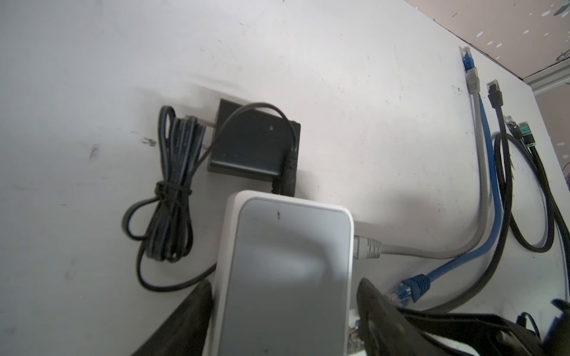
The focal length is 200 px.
<question>What's the depth to the black power adapter seen at 253,144? [centimeters] A rough figure will do.</question>
<answer>~11 cm.</answer>
<question>What's the depth to the loose blue plug seen at 411,285? [centimeters] A rough figure will do.</question>
<answer>~16 cm.</answer>
<question>What's the depth to the spot at pixel 369,122? [centimeters] A rough figure will do.</question>
<answer>~20 cm.</answer>
<question>What's the depth to the switch seen at 286,271? [centimeters] A rough figure will do.</question>
<answer>~9 cm.</answer>
<question>What's the depth to the spot at pixel 303,290? [centimeters] A rough figure will do.</question>
<answer>~9 cm.</answer>
